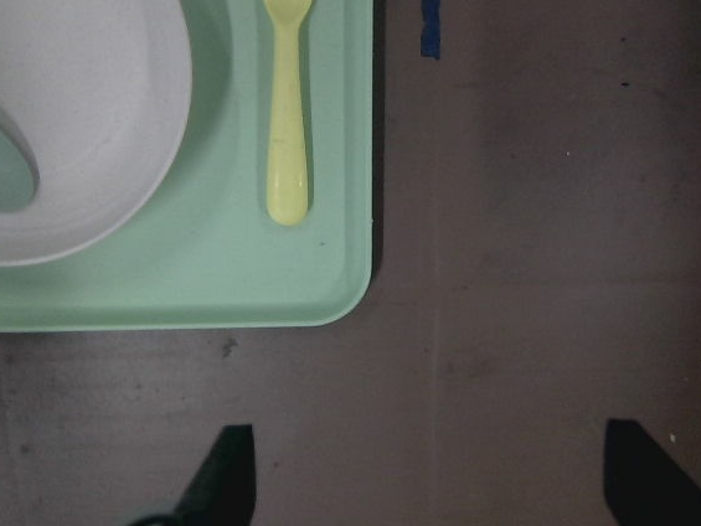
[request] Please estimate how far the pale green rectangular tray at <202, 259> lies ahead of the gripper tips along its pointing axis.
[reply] 16.7 cm.
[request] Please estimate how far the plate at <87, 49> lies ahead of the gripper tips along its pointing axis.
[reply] 15.0 cm.
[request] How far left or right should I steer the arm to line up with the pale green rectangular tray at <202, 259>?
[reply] Left: 11.5 cm.
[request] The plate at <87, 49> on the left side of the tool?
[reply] Yes.
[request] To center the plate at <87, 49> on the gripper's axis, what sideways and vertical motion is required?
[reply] Left: 16.7 cm; up: 13.7 cm.
